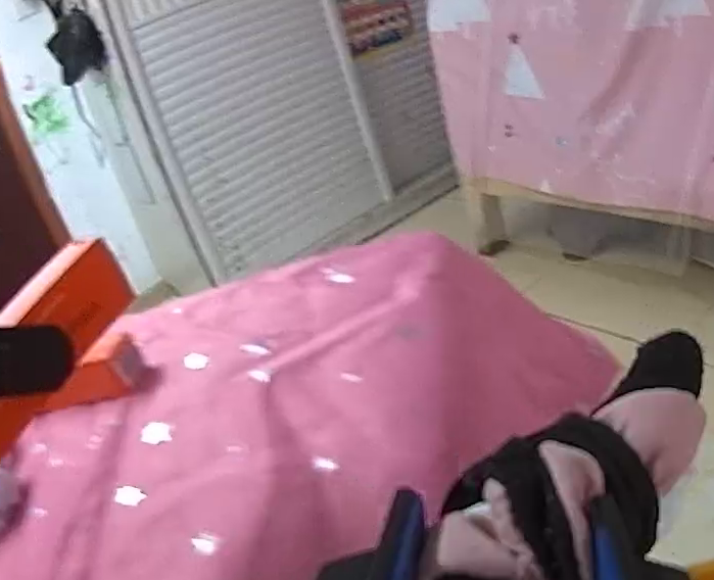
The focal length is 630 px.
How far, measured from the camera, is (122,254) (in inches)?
95.69

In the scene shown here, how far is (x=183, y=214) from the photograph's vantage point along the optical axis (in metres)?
1.934

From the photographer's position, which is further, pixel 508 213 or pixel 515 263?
pixel 508 213

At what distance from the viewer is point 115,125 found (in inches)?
76.76

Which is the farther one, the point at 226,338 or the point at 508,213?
the point at 508,213

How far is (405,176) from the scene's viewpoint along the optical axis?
2.421 meters

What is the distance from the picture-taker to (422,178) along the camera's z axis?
247.2 cm

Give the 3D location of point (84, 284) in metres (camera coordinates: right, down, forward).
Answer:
(-0.076, -0.003, 0.164)

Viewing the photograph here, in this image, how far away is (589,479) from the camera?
0.110 meters

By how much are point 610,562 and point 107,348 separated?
277 millimetres

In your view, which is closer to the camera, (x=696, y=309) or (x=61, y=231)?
(x=696, y=309)

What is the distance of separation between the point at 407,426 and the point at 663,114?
1.293 m

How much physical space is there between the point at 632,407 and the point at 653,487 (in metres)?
0.022

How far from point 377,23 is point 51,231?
1.429 metres

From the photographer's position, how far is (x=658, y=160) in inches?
50.72

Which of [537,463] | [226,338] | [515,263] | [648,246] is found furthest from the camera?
[515,263]

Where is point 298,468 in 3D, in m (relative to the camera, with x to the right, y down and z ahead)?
(-0.022, 0.061, 0.214)

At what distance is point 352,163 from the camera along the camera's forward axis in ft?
7.385

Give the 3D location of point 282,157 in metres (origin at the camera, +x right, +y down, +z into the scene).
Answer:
(-0.260, -0.443, 2.085)

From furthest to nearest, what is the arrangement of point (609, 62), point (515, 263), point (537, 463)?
point (515, 263) > point (609, 62) > point (537, 463)

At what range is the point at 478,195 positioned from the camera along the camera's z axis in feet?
6.022

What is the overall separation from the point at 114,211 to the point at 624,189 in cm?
187.4

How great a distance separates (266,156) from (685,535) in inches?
65.78
